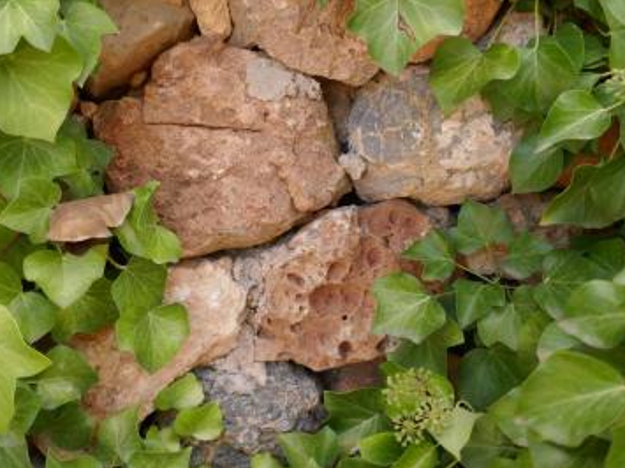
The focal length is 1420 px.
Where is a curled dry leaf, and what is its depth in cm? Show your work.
Location: (88, 217)
Endpoints: (48, 231), (132, 203)
Apparent size = sqrt((132 - 48)**2 + (231 - 203)**2) = 89 px
Actual size ~ 5.1 cm
Depth = focal length * actual size / apparent size = 1420 * 5.1 / 89 = 81.4 cm
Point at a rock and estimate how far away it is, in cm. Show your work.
Location: (226, 146)
Endpoints: (101, 108), (347, 183)
Apparent size = sqrt((347 - 101)**2 + (183 - 108)**2) = 257 px
Actual size ~ 15.8 cm
Depth = focal length * actual size / apparent size = 1420 * 15.8 / 257 = 87.3 cm
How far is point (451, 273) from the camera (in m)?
0.87
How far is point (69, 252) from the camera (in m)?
0.84
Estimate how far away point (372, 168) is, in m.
0.88
